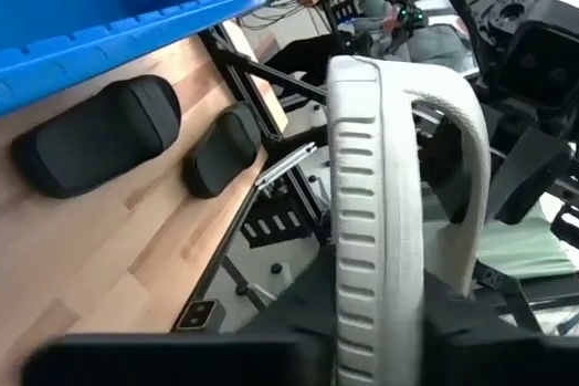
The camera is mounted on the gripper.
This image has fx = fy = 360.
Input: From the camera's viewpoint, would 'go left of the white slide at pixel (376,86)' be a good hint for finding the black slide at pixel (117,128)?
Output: Yes
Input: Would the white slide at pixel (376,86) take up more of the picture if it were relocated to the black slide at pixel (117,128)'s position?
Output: No
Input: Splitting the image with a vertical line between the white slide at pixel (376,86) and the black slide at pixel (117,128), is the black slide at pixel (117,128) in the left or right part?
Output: Left
